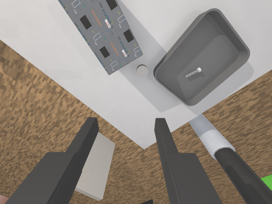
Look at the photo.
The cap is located 19.6 cm from the end effector's fingertips.
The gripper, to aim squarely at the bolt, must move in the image up.
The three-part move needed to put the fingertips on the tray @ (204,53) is 19.4 cm to the right, 6.3 cm up and 21.4 cm forward.
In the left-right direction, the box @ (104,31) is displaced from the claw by 4.7 cm to the left.
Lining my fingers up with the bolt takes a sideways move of 18.2 cm to the right.
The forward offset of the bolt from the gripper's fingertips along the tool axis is 20.4 cm.
